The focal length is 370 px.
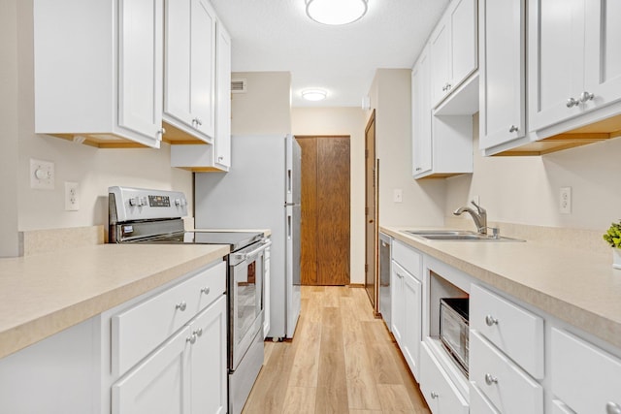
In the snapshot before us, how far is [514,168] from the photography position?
2.15 m

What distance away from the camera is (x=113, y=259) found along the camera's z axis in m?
1.24

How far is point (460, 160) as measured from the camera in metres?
2.83

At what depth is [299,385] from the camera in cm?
218

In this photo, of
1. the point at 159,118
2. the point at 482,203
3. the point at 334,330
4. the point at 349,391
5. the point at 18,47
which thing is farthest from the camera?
the point at 334,330

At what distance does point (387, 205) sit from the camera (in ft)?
11.4

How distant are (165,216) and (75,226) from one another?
2.07 ft

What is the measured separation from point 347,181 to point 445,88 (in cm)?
264

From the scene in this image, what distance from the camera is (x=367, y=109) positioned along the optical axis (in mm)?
4148

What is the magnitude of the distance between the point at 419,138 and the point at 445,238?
109 centimetres

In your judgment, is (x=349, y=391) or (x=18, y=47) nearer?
(x=18, y=47)

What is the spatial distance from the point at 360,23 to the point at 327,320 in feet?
8.19

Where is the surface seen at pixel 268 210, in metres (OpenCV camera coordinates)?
(-0.33, 0.03, 2.88)

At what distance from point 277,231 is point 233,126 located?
4.06 ft

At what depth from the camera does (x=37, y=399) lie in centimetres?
78

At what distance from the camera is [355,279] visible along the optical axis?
16.3 ft

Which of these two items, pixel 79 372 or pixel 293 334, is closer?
pixel 79 372

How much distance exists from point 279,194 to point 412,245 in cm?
116

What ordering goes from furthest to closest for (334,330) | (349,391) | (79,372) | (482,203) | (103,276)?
1. (334,330)
2. (482,203)
3. (349,391)
4. (103,276)
5. (79,372)

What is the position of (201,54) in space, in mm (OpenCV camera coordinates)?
(-643, -897, 2203)

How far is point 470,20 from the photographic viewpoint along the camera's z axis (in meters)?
2.01

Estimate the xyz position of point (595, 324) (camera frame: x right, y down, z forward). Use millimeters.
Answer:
(496, 204, 651)

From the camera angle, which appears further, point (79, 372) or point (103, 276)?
point (103, 276)
